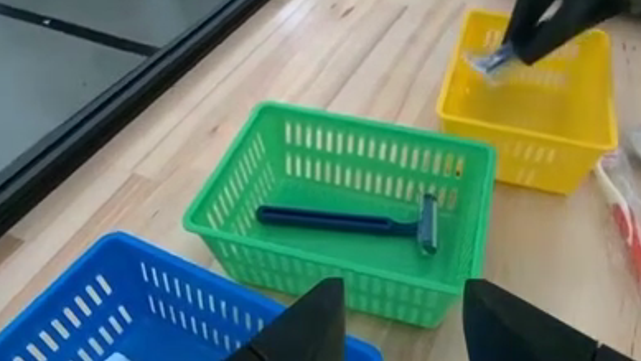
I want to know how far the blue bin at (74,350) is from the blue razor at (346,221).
Roughly 16 cm.
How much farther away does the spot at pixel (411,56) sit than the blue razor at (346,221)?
Around 16 cm, I think.
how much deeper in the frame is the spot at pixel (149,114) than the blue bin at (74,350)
The spot at pixel (149,114) is 17 cm farther back.
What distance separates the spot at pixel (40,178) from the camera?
Close to 37 cm.
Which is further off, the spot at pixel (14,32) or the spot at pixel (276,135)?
The spot at pixel (14,32) is deeper.
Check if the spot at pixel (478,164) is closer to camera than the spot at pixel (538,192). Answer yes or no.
yes
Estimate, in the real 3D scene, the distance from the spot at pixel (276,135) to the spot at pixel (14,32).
About 229 cm, straight-line.
